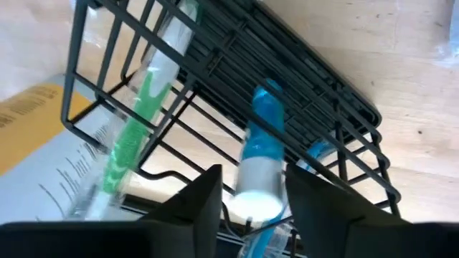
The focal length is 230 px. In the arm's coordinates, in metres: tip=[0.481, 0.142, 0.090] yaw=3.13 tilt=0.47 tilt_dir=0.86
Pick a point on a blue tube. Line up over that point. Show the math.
Blue tube: pixel (259, 158)
Going straight down, the gripper lands at: (252, 171)
Offset right in the picture ~ 0.002 m
Offset up in the picture ~ 0.007 m
Picture right, in the arm's axes = (cos(yaw), sin(yaw)) = (cos(3.13), sin(3.13)) = (-1.000, 0.012)
Picture up, in the arm's axes = (-sin(yaw), cos(yaw)) = (-0.012, -1.000)
Move = offset right * picture right + offset up * picture up = 0.002 * (-1.000, 0.012) + 0.007 * (-0.012, -1.000) = (-0.002, -0.007) m
New position = tip + move = (0.481, 0.142) + (-0.002, -0.007) = (0.479, 0.135) m
Distance to move = sqrt((-0.002)**2 + (-0.007)**2) = 0.007 m
Lined up before moving (within 0.02 m)? 0.007 < 0.02, so yes
